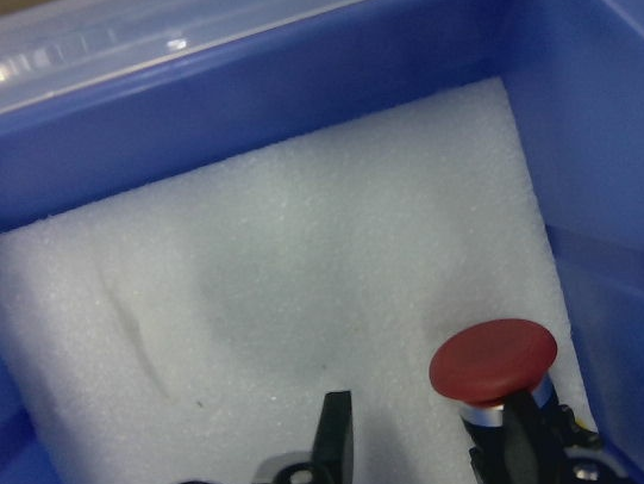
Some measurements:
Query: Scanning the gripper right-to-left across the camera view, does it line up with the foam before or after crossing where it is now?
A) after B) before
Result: A
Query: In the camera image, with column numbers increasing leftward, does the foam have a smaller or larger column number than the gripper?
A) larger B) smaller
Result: A
